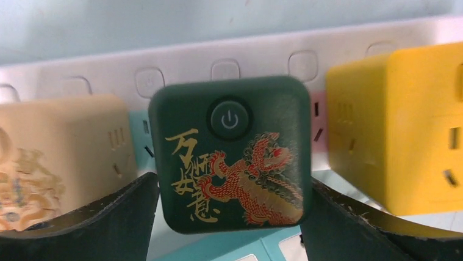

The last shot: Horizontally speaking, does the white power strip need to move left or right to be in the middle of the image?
Right.
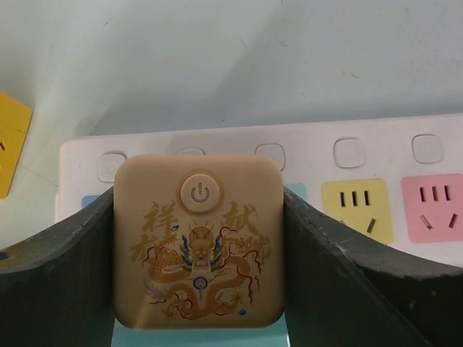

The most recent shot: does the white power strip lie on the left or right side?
Right.
